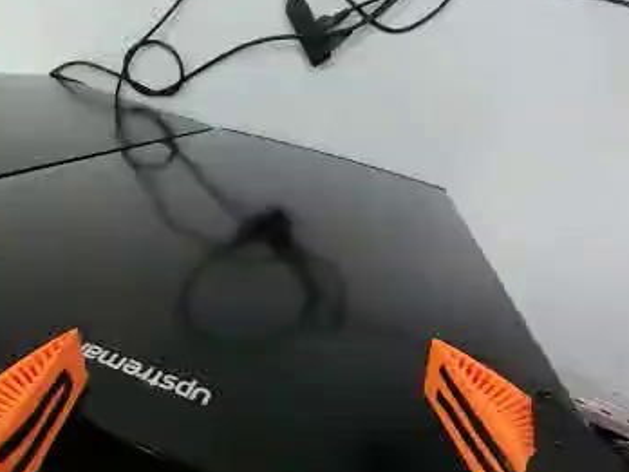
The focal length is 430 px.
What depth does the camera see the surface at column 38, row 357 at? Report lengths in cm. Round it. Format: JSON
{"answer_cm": 14}
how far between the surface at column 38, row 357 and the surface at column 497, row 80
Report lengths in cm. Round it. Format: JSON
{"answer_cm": 86}
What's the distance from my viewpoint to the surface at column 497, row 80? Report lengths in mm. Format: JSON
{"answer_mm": 825}
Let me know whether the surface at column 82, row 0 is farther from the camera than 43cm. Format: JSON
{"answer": true}
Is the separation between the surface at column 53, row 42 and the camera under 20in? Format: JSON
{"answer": false}
